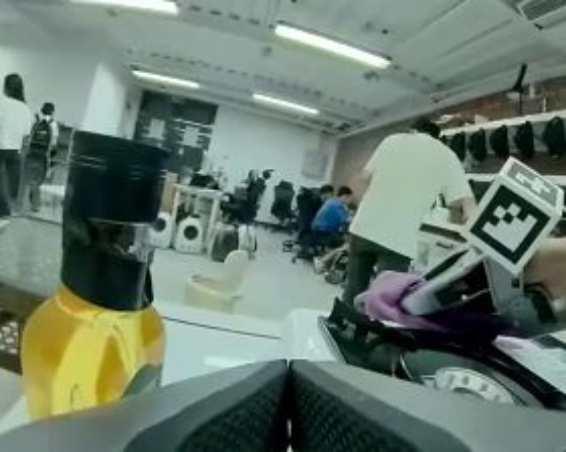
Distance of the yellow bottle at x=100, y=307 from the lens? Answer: 0.09 meters
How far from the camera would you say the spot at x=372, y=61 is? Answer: 2.95 meters
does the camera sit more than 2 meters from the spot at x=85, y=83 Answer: Yep
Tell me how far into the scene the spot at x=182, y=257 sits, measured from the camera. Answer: 3.39 meters
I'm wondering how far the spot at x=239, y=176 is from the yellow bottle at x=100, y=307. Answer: 5.24 meters
